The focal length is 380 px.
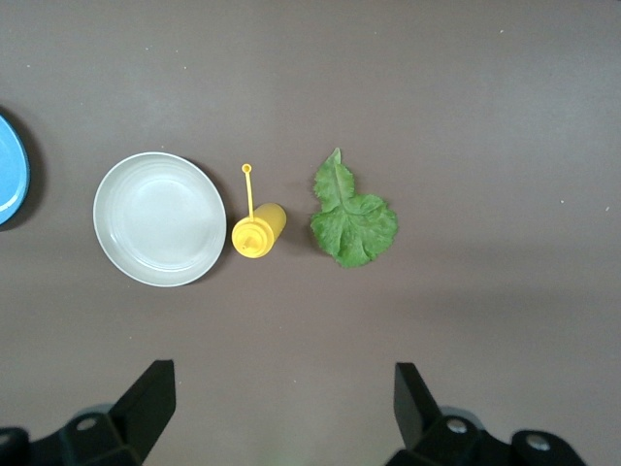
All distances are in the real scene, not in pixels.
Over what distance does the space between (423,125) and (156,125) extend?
1.254 feet

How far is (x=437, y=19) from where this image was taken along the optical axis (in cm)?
49.6

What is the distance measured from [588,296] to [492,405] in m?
0.23

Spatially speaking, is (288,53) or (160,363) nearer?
(160,363)

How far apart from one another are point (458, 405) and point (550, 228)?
1.033ft

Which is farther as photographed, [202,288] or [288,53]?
[202,288]

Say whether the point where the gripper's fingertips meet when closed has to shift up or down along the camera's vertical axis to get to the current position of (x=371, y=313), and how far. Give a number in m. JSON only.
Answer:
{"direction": "down", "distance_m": 0.062}

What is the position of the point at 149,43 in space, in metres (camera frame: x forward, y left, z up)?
(0.519, 0.227, 0.267)

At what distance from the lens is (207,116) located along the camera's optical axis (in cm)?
53.6

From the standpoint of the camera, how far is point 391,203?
1.804 feet

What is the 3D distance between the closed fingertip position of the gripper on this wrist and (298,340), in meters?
0.45

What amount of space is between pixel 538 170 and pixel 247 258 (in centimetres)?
44.1

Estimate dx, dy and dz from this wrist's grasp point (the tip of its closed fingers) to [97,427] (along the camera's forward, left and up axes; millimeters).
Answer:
(-60, 50, 6)

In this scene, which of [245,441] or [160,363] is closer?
[160,363]

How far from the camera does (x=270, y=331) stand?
599mm

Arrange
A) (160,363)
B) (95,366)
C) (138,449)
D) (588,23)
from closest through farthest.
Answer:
(138,449), (160,363), (588,23), (95,366)

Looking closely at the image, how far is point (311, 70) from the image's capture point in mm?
516

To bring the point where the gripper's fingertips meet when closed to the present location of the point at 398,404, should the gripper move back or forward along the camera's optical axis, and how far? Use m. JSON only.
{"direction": "back", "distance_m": 0.022}

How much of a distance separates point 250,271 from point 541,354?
1.557 ft

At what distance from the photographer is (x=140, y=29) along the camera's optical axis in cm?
51.6

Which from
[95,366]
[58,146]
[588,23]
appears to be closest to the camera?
[588,23]

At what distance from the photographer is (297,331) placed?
1.958 feet

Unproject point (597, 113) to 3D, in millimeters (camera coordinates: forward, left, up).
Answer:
(510, -390, 167)

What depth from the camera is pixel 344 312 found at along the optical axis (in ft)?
1.92

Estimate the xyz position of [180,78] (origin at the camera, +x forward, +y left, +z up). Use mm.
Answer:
(527, 186, 221)

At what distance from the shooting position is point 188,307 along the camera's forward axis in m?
0.60

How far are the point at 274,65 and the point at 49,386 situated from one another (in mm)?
648
